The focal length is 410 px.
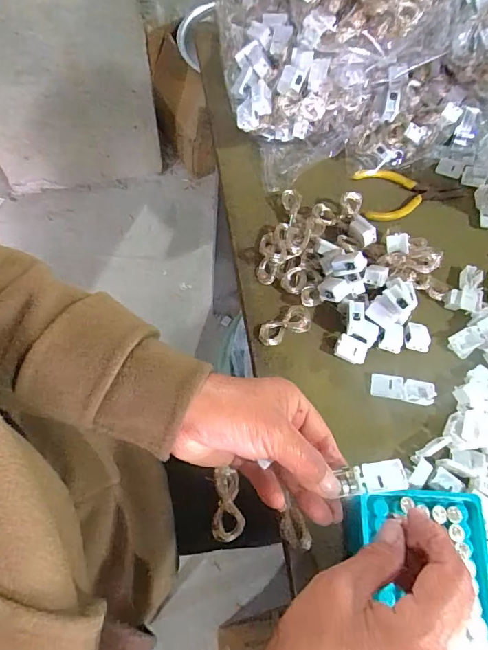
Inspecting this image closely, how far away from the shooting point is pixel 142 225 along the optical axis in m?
1.222

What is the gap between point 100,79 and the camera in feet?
3.066

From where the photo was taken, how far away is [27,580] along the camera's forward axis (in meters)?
0.180

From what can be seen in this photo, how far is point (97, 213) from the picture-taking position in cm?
122.1

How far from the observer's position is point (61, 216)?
119.4cm

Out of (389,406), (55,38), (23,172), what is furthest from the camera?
(23,172)

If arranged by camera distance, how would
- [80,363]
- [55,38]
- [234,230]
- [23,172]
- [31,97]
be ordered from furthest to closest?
[23,172] → [31,97] → [55,38] → [234,230] → [80,363]

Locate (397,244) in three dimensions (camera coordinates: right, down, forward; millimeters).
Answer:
(143, -75, 380)

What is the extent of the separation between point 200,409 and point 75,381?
3.11 inches

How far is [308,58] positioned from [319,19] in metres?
0.045

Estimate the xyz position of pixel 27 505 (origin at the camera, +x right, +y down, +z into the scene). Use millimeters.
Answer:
(-96, 79, 180)

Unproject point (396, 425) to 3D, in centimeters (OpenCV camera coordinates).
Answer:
(13.3, 8.8, 35.6)

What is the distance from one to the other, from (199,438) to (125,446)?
19.9 centimetres

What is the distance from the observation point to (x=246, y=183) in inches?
17.04

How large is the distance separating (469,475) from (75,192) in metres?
1.245

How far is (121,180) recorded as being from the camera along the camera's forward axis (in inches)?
49.05

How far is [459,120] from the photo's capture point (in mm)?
417

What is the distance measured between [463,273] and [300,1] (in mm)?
285

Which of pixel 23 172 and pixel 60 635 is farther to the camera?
pixel 23 172

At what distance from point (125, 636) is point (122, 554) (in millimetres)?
57

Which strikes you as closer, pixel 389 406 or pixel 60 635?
pixel 60 635

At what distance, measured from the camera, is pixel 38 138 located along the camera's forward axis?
1.023 metres

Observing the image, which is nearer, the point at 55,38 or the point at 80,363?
the point at 80,363
